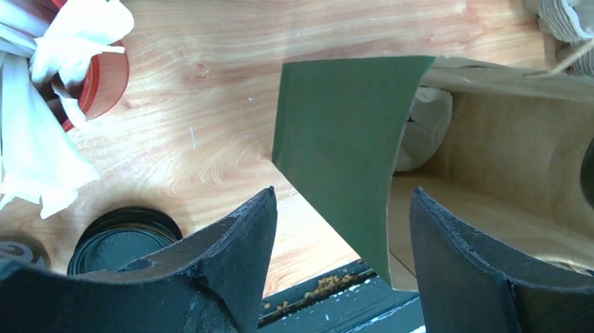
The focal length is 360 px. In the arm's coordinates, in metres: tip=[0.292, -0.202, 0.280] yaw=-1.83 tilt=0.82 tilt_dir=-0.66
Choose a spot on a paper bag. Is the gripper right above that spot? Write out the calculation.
Paper bag: at (500, 175)
Where the gripper would land: (246, 134)
Offset right in the image ≈ 0.234 m
Offset up in the image ≈ -0.034 m
Image right, in the arm's axes = (cos(yaw), sin(yaw)) = (cos(-1.83), sin(-1.83)) = (-0.256, -0.967)
Image up, in the arm's axes = (-sin(yaw), cos(yaw)) = (0.967, -0.256)
Move = offset right × image right + offset up × image up = 0.234 × (-0.256, -0.967) + (-0.034) × (0.967, -0.256) = (-0.093, -0.218) m
Goal = tip + move = (0.292, -0.202) + (-0.093, -0.218) = (0.199, -0.420) m
Length of the move = √((-0.093)² + (-0.218)²) = 0.237 m
Lined up (within 0.02 m)? 0.237 ≥ 0.02, so no
